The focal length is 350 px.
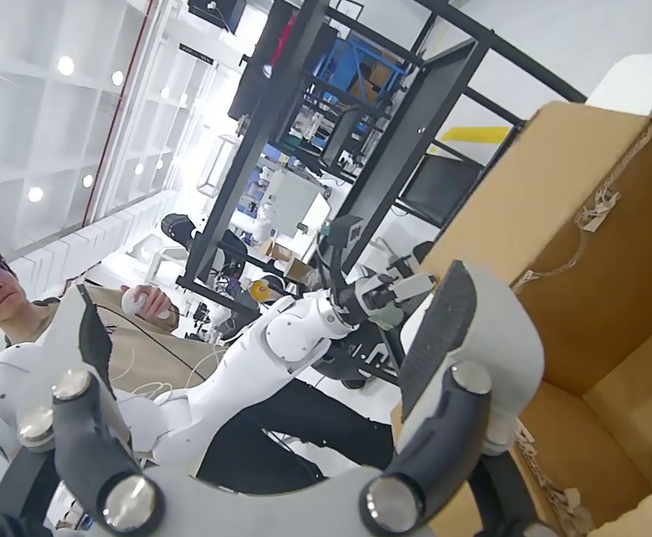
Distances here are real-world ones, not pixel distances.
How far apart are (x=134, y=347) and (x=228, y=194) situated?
427mm

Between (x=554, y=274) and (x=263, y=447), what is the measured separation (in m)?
0.794

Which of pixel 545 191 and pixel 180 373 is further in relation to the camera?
pixel 180 373

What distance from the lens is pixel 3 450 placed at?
317 millimetres

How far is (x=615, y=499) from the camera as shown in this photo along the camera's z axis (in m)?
0.259

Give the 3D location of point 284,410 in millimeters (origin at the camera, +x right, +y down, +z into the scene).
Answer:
(-115, 383, 940)

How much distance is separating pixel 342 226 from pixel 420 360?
1.351 ft

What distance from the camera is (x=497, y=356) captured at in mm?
82

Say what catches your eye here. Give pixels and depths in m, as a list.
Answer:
- box (625, 301): 0.343 m

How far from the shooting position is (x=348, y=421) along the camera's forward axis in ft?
3.374

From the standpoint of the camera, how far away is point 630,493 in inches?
10.98

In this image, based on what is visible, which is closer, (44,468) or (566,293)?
(44,468)

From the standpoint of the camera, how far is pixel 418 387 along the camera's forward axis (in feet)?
0.287

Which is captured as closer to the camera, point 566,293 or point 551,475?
point 551,475

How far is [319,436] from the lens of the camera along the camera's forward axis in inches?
38.66

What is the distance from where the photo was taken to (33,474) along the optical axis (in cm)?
6.6

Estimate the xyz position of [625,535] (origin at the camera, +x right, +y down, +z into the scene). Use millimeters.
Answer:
(148, 132, 183)

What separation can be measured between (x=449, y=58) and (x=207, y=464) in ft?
3.557
